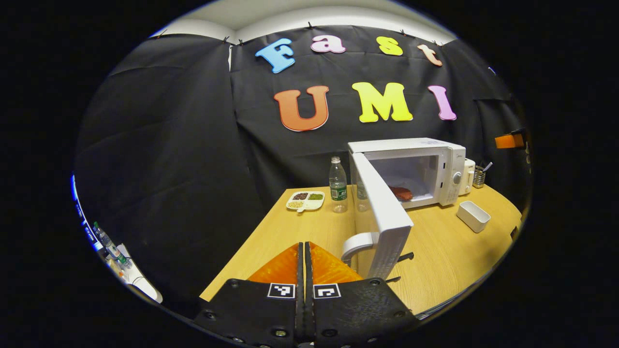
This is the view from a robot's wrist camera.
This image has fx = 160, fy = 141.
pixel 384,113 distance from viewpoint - 28.4 inches
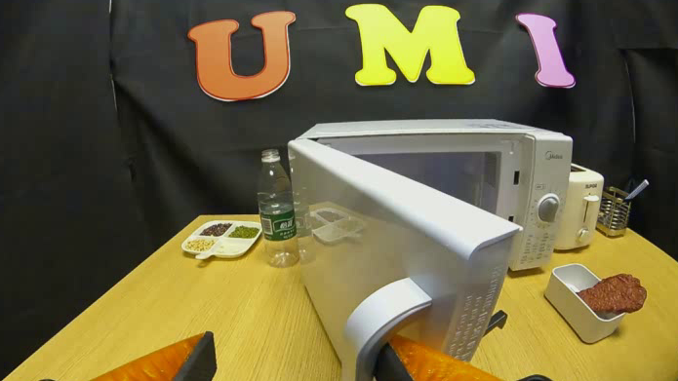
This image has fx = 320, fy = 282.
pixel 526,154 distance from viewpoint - 14.4 inches
